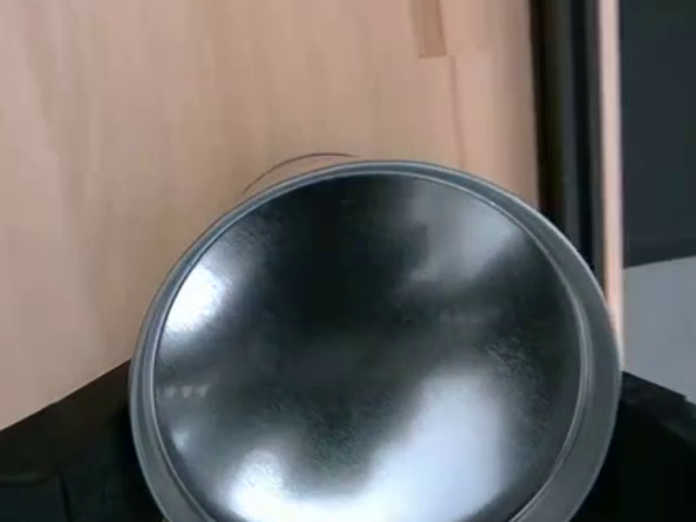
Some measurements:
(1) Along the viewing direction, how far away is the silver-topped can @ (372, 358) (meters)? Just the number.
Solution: 0.081
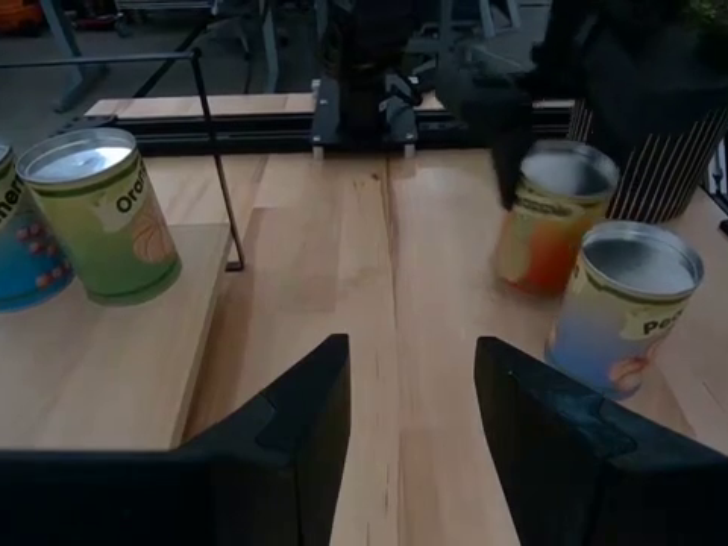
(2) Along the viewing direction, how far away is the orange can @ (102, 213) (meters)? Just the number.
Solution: 0.291
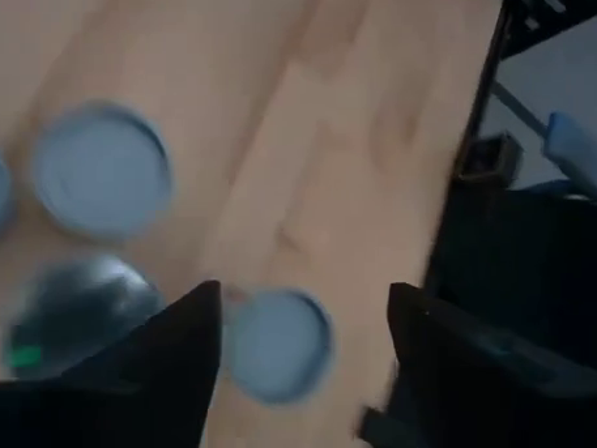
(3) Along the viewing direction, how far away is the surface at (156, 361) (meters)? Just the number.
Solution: 0.062
